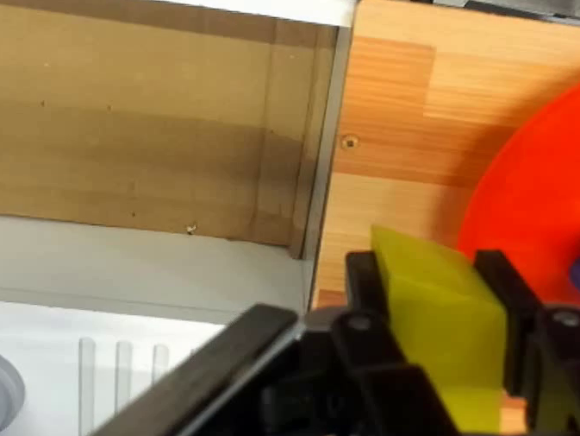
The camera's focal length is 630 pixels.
Depth difference? the point at (189, 139) vs. the point at (403, 321). 23.5 cm
Let me check the distance from the point at (159, 331) to the point at (326, 66). 16.8 cm
What's farther from the viewpoint: the point at (363, 34) or the point at (159, 331)? the point at (159, 331)
Distance of the point at (477, 331) relative to the point at (319, 94)? 23.9 cm
Would the point at (477, 331) be farther from the viewpoint than the point at (326, 66)? no
Based on this photo, what's the distance between the point at (403, 321) and the point at (363, 34)? 15.6 cm
